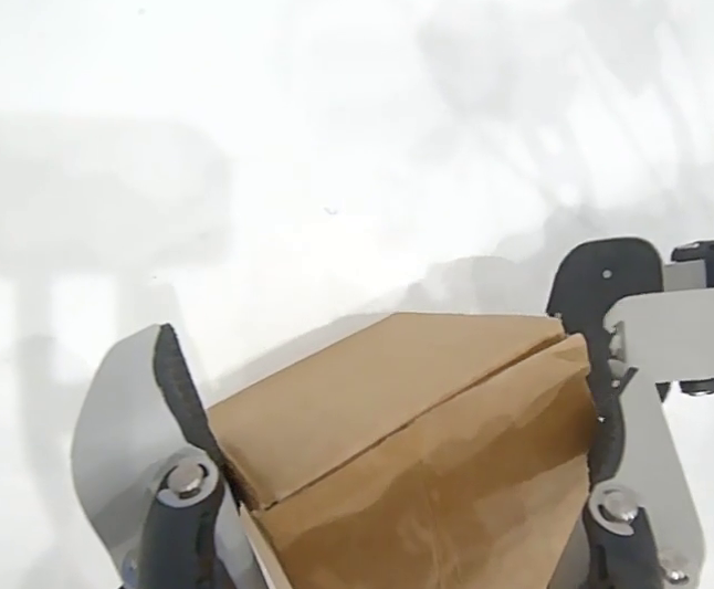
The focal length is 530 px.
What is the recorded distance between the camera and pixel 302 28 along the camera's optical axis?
0.18 m

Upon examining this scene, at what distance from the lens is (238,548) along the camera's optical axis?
8.6 cm

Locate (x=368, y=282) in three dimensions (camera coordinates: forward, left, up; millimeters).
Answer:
(187, -4, 4)

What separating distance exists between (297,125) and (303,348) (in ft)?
0.23

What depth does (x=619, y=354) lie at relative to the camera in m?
0.13

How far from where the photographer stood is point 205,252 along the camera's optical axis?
16.3 cm

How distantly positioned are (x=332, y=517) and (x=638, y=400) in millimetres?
68

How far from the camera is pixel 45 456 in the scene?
143mm

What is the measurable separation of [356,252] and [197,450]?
106 mm

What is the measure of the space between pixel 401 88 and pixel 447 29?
3.1cm

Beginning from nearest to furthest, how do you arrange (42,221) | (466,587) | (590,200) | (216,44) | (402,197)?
(466,587) → (42,221) → (216,44) → (402,197) → (590,200)

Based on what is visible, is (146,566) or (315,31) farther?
(315,31)

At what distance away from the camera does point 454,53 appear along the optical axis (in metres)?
0.20

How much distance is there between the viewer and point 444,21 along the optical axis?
20.1cm

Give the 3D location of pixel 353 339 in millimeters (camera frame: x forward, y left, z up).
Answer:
(175, 1, -15)

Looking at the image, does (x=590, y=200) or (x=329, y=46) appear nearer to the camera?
(x=329, y=46)

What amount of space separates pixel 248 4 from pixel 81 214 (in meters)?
0.08

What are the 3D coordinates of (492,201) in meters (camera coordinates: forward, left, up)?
(0.211, -0.053, 0.036)

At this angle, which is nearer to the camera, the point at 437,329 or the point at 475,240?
the point at 437,329

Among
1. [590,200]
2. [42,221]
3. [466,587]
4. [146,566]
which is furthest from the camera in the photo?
[590,200]

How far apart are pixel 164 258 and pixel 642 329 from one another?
0.429ft

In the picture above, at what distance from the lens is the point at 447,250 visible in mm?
201

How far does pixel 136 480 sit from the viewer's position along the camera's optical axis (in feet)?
0.27
